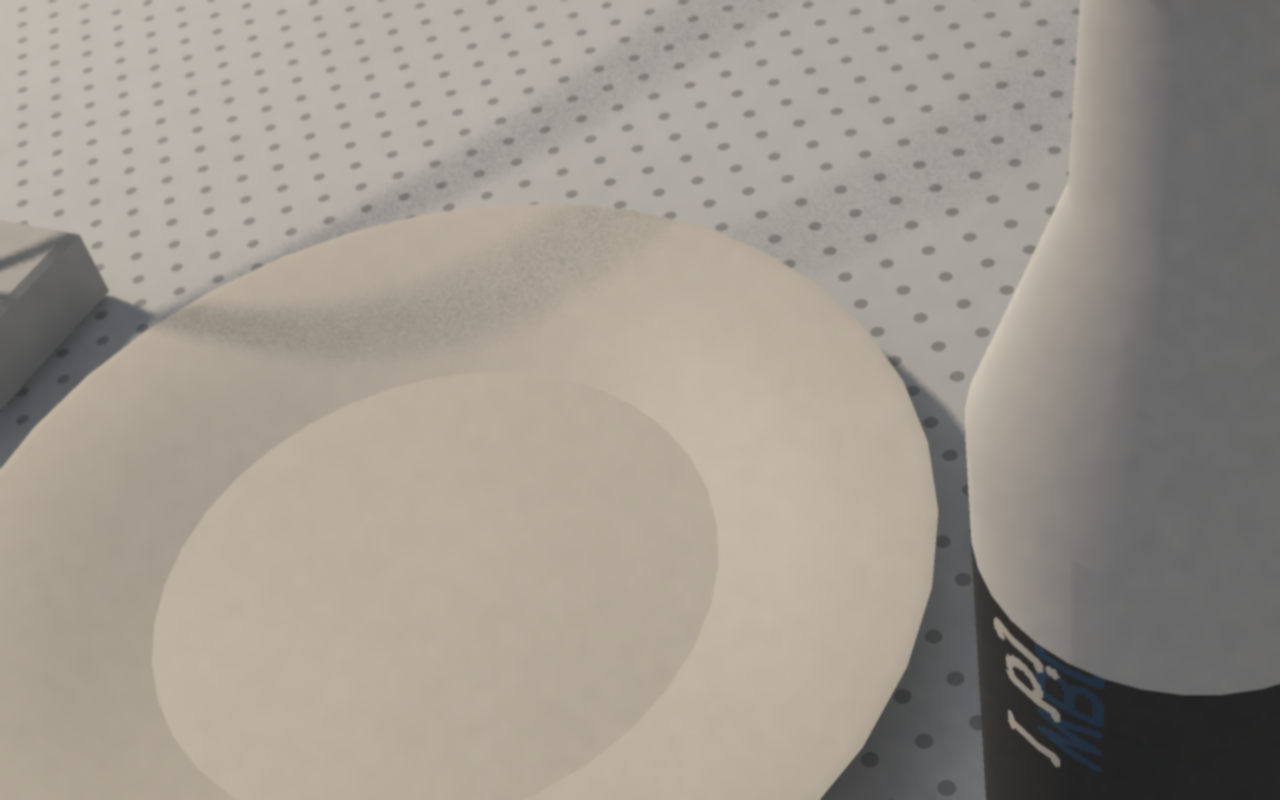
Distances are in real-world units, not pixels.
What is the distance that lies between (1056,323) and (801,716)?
16.3 centimetres

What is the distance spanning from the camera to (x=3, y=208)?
1.867 ft

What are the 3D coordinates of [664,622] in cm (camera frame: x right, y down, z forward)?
(0.6, 5.2, 39.1)

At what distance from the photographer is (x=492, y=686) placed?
1.269ft

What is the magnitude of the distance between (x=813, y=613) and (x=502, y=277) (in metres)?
0.151

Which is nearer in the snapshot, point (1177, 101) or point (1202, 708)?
point (1177, 101)

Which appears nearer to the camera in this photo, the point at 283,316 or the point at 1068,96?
the point at 283,316

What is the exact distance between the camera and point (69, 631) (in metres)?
0.413

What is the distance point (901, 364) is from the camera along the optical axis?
0.443 m

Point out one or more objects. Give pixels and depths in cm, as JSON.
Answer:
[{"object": "plate", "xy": [469, 529], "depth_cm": 42.2}]

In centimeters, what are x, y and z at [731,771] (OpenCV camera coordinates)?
(1.9, 7.7, 34.8)

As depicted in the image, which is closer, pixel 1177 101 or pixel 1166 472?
pixel 1177 101

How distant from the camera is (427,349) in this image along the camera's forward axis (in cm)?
46.9

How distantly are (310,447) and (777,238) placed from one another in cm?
14.5

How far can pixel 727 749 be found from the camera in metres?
0.354

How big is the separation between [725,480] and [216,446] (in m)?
0.141

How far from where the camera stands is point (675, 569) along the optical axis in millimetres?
402

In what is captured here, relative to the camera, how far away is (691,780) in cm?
35.1
